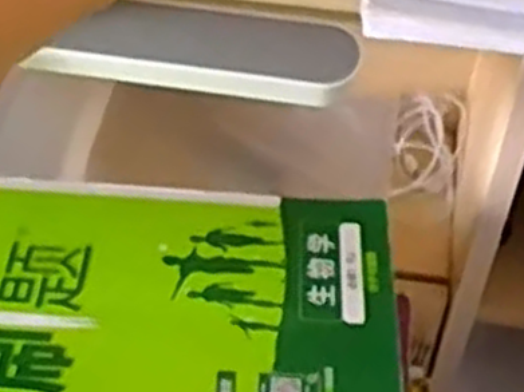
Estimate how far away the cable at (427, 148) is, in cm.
66.8
